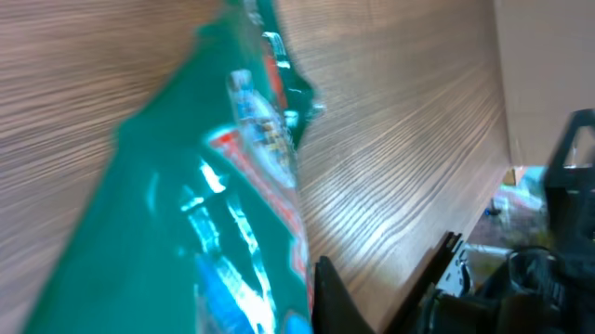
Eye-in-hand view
How do the point at x=78, y=192 and the point at x=428, y=219 compare, which is closer to the camera?
(A) the point at x=428, y=219
(B) the point at x=78, y=192
Answer: B
how far away is the point at x=23, y=156 from the camera in this shot
(A) 15.7 cm
(B) 29.8 cm
Answer: A
Give me the range from the camera to the point at x=543, y=62.
(A) 291.5 cm
(B) 136.3 cm
(C) 623.2 cm
(D) 63.7 cm
Answer: D
Distance of the point at x=403, y=109 from the lens?
(A) 40.7 cm
(B) 73.0 cm
Answer: A
The point at x=467, y=119 and the point at x=382, y=297: which one is nearer to the camera?
(A) the point at x=382, y=297
(B) the point at x=467, y=119
Answer: A
